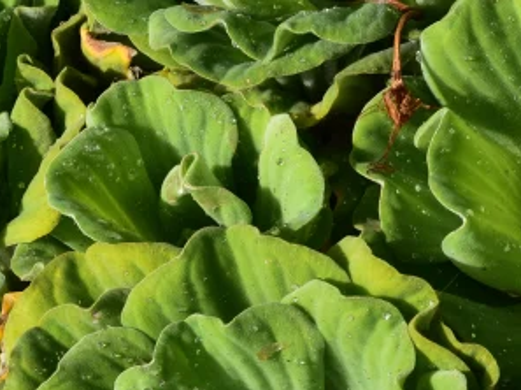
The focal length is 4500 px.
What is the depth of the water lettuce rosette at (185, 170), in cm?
129.3
